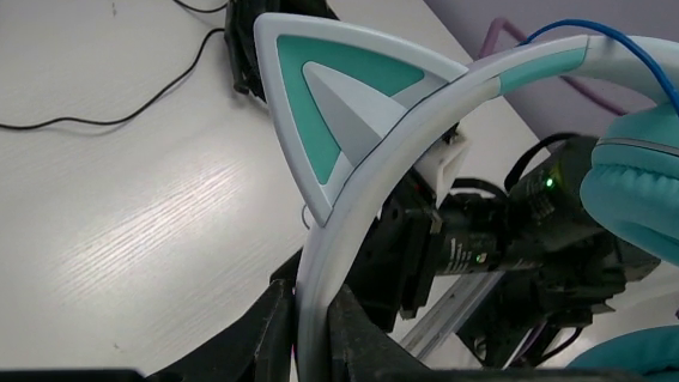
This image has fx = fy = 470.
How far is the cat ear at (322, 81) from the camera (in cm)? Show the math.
Real span ≈ 4.0 cm
Endpoints: (256, 20), (383, 137)
Span in the image = √((383 - 256)² + (137 - 20)²) = 173 px
Distance from the camera = focal length · real span / span in the image = 470 · 4.0 / 173 = 10.9 cm
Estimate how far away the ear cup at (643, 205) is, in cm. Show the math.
Real span ≈ 4.3 cm
Endpoints: (618, 119), (658, 257)
Span in the image = √((658 - 618)² + (257 - 119)²) = 144 px
Distance from the camera = focal length · real span / span in the image = 470 · 4.3 / 144 = 14.0 cm
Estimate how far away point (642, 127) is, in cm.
13.0
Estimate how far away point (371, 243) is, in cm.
30.6
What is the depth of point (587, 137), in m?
0.281
